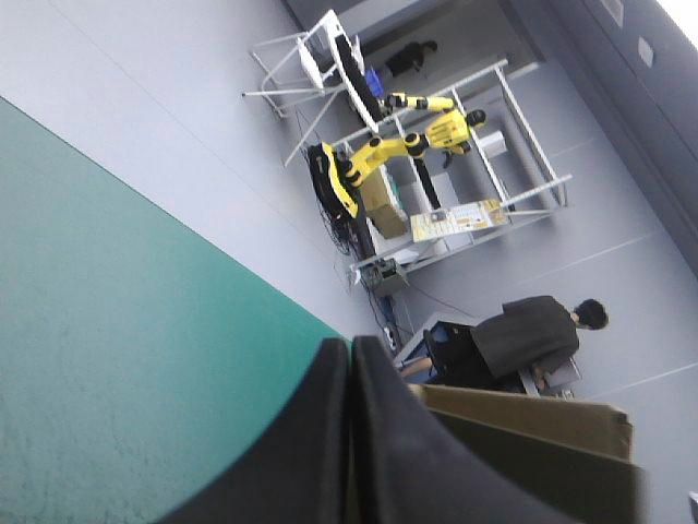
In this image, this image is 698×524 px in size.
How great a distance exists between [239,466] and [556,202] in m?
3.816

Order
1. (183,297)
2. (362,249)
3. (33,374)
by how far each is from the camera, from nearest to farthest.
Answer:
(33,374) < (183,297) < (362,249)

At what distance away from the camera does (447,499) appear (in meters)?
0.062

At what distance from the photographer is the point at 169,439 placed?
19.68 inches

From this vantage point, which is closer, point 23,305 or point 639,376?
point 23,305

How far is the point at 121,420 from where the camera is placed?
453mm

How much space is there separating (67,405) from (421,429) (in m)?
0.405

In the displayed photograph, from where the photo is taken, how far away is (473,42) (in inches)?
161.38

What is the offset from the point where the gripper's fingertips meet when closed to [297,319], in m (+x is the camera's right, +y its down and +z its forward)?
(-0.083, 0.109, 0.783)

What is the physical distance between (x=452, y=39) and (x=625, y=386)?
2.696 meters

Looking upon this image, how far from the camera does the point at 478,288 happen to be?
358.5 cm

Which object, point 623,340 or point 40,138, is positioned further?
point 623,340

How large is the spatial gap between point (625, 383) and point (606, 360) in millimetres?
156

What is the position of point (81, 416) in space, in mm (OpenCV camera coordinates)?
(-201, 138, 415)

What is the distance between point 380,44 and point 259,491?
4.442 metres

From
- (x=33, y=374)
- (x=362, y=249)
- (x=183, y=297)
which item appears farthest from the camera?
(x=362, y=249)

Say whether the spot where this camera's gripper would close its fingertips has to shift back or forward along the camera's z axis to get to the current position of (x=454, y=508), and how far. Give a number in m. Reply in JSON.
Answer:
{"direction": "back", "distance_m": 0.060}

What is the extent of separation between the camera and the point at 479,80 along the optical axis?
399.6 centimetres

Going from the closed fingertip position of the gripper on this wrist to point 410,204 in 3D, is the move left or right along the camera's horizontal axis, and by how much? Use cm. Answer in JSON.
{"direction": "right", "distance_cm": 40.9}

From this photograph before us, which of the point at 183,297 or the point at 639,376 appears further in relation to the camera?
the point at 639,376

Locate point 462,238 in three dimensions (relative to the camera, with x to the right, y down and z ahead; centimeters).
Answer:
(77.3, 2.1, 355.5)

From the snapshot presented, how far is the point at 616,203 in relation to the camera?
3.547 meters

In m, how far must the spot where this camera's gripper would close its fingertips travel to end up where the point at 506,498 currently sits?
0.060

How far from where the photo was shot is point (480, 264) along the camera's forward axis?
3.627 meters

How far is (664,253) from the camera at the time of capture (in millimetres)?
3386

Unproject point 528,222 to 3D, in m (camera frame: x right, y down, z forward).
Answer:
(1.205, -0.087, 3.570)

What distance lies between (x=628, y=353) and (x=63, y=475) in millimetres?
3484
